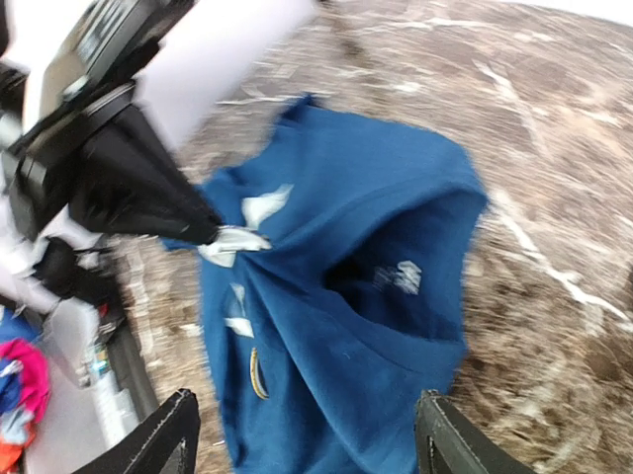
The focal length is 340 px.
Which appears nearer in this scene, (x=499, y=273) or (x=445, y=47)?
(x=499, y=273)

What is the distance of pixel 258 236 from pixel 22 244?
0.39m

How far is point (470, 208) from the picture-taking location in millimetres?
242

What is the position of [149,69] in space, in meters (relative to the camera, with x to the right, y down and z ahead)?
(-0.302, -0.321, 0.545)

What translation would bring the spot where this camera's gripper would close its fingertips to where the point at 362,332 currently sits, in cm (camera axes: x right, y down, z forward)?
(3.0, 0.0, 8.7)

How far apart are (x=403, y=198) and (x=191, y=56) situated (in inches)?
22.40

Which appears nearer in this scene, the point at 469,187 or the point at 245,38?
the point at 469,187

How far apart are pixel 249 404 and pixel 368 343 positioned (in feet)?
0.45

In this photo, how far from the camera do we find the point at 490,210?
0.806ft

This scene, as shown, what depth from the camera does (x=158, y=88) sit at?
57.0 cm

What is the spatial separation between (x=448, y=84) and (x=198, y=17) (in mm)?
517

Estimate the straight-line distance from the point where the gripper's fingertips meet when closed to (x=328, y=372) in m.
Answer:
0.07

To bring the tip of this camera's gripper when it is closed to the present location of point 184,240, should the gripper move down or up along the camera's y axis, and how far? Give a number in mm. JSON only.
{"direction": "up", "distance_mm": 50}

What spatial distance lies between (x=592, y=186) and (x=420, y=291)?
170 mm

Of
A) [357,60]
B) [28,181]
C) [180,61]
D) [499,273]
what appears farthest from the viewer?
[180,61]

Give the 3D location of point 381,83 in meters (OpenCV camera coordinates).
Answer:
(0.093, -0.196, 0.393)

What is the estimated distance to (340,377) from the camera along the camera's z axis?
0.17 metres

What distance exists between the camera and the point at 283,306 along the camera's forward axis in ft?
0.56

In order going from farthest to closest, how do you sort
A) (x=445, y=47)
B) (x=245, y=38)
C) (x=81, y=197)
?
1. (x=245, y=38)
2. (x=445, y=47)
3. (x=81, y=197)

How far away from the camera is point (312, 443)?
0.20 metres

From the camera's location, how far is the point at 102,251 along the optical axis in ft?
1.87

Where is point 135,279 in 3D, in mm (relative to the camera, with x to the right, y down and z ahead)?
(-262, 65, 469)

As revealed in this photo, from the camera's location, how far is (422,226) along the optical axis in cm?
24.7

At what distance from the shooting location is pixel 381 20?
480mm

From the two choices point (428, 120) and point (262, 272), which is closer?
point (262, 272)

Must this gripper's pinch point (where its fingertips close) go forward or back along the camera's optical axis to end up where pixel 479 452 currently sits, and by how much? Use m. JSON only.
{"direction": "back", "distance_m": 0.036}

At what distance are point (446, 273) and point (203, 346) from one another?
0.25m
